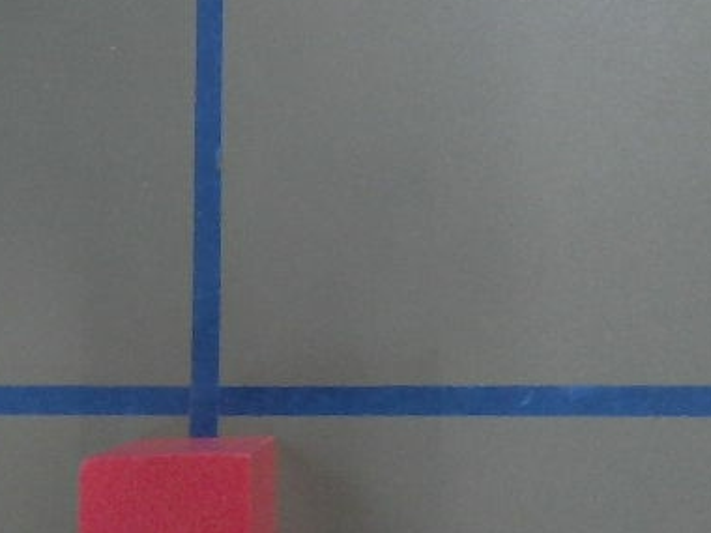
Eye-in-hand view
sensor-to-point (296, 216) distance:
30.6 centimetres
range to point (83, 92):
31.5 centimetres
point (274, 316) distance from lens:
30.3 centimetres
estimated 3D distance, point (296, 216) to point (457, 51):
8.3 centimetres
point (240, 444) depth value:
27.5 centimetres
